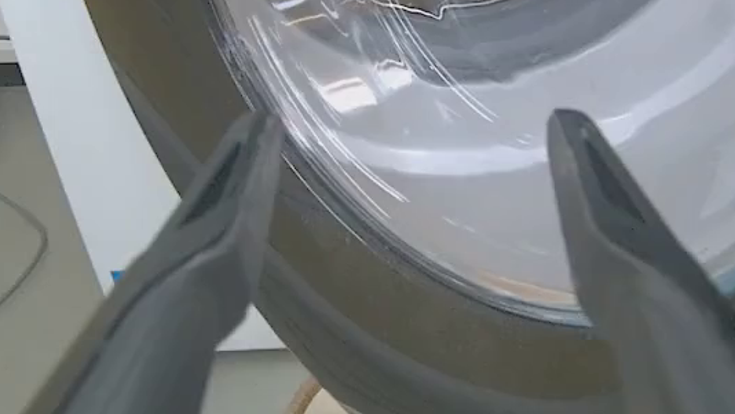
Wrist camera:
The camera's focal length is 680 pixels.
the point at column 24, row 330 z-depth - 741 millimeters.
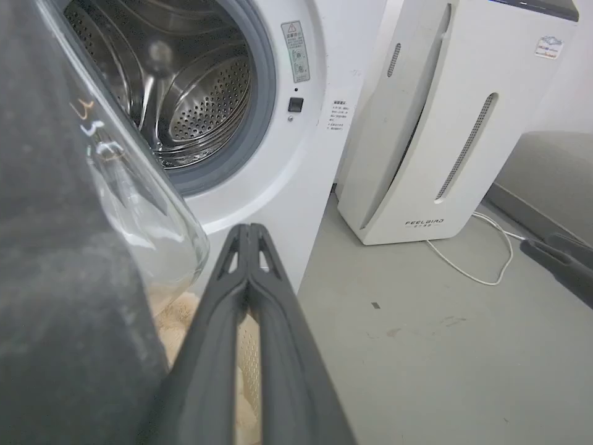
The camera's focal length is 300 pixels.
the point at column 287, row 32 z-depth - 399 millimeters.
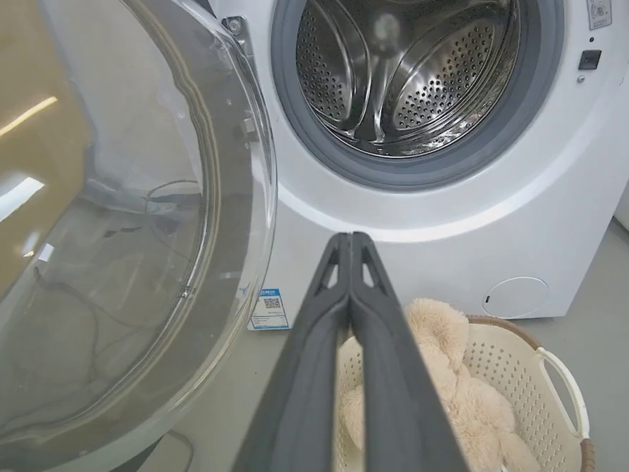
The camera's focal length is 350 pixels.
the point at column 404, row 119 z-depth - 765 millimeters.
